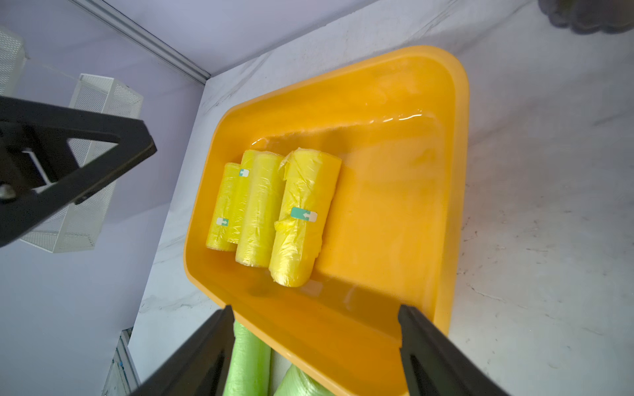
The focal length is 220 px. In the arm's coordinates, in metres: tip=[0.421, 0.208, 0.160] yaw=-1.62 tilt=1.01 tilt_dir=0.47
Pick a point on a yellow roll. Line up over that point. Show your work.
Yellow roll: at (311, 168)
Spot straight below the gripper: (411, 302)
Error right in the picture ≈ -0.072 m
Error up in the picture ≈ 0.124 m
Picture right, in the arm's axes = (cos(yaw), sin(yaw)) = (cos(-1.62), sin(-1.62)) = (-0.049, -0.999)
Picture up, in the arm's axes = (-sin(yaw), cos(yaw)) = (0.999, -0.049)
Move = error right × picture right + error up × picture up = -0.072 × (-0.049, -0.999) + 0.124 × (0.999, -0.049) = (0.127, 0.066) m
New position = tip + move = (0.421, 0.208) + (0.127, 0.066) = (0.548, 0.274) m
Length of the move = √(0.127² + 0.066²) = 0.143 m
Lined up to begin with (within 0.02 m)? 0.143 ≥ 0.02, so no
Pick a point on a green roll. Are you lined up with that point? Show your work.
Green roll: at (249, 367)
Spot straight below the gripper: (411, 302)
Error right in the picture ≈ -0.174 m
Error up in the picture ≈ -0.070 m
Picture right, in the arm's axes = (cos(yaw), sin(yaw)) = (cos(-1.62), sin(-1.62)) = (-0.049, -0.999)
Picture up, in the arm's axes = (-sin(yaw), cos(yaw)) = (0.999, -0.049)
Move = error right × picture right + error up × picture up = -0.174 × (-0.049, -0.999) + (-0.070) × (0.999, -0.049) = (-0.061, 0.177) m
New position = tip + move = (0.421, 0.208) + (-0.061, 0.177) = (0.360, 0.385) m
Length of the move = √((-0.061)² + 0.177²) = 0.187 m
Lined up (within 0.02 m)? 0.187 ≥ 0.02, so no
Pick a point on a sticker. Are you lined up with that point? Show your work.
Sticker: at (300, 213)
Spot straight below the gripper: (411, 302)
Error right in the picture ≈ -0.087 m
Error up in the picture ≈ 0.079 m
Picture right, in the arm's axes = (cos(yaw), sin(yaw)) = (cos(-1.62), sin(-1.62)) = (-0.049, -0.999)
Picture up, in the arm's axes = (-sin(yaw), cos(yaw)) = (0.999, -0.049)
Move = error right × picture right + error up × picture up = -0.087 × (-0.049, -0.999) + 0.079 × (0.999, -0.049) = (0.083, 0.083) m
New position = tip + move = (0.421, 0.208) + (0.083, 0.083) = (0.504, 0.291) m
Length of the move = √(0.083² + 0.083²) = 0.117 m
Lined up (within 0.02 m)? 0.117 ≥ 0.02, so no
